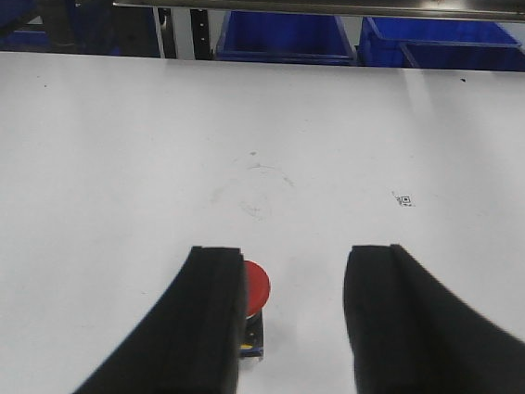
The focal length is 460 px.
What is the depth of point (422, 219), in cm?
43.1
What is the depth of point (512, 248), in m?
0.41
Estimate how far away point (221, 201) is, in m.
0.43
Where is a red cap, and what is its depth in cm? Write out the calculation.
Position in the image: (258, 282)
Endpoints: (257, 265), (259, 311)
Size in the image = sqrt((259 - 257)^2 + (311 - 265)^2) = 46 px
Physical size ≈ 2.9 cm
Distance from the camera = focal length * physical size / size in the image = 460 * 2.9 / 46 = 29.0 cm
